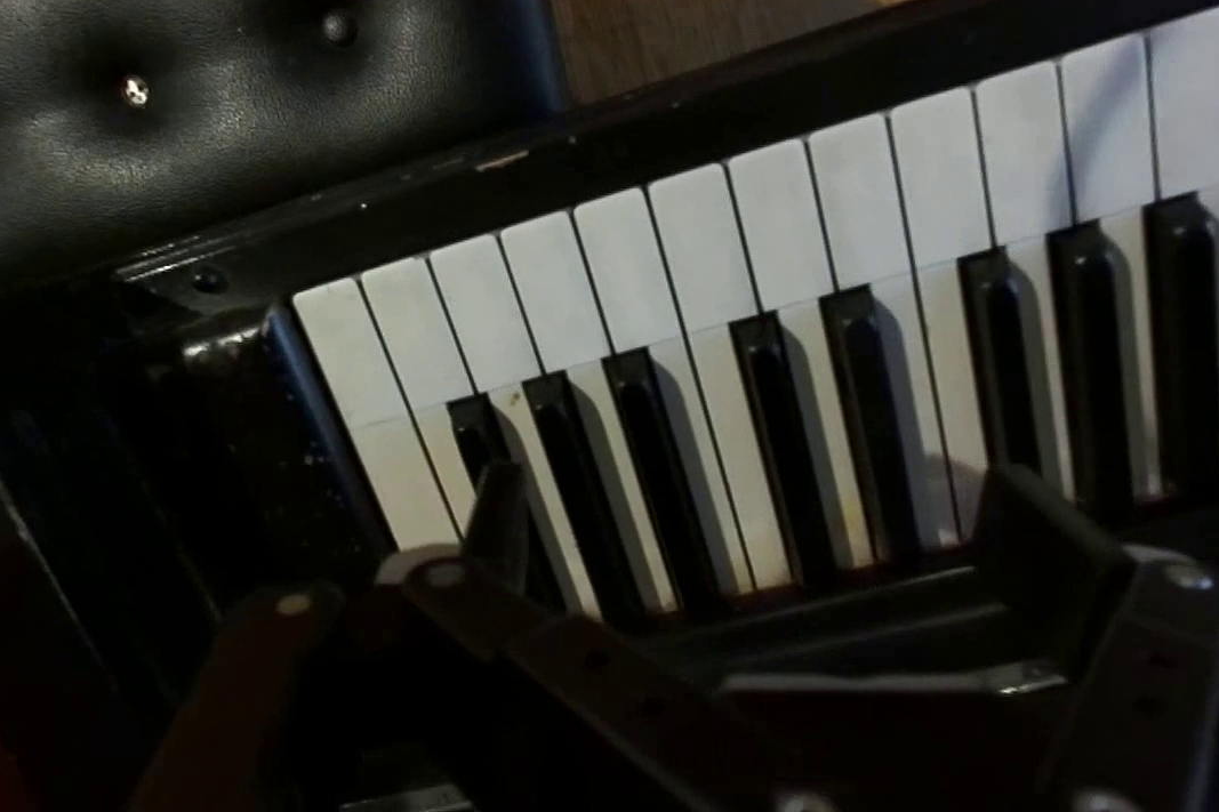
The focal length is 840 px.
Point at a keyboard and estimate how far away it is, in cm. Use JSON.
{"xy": [972, 282], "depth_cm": 25.0}
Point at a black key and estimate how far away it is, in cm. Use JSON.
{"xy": [759, 330], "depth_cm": 26.0}
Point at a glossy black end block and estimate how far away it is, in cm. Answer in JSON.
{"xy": [626, 368], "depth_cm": 26.6}
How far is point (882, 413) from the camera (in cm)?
26.6
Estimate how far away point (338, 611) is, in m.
0.108
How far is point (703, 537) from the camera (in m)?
0.285
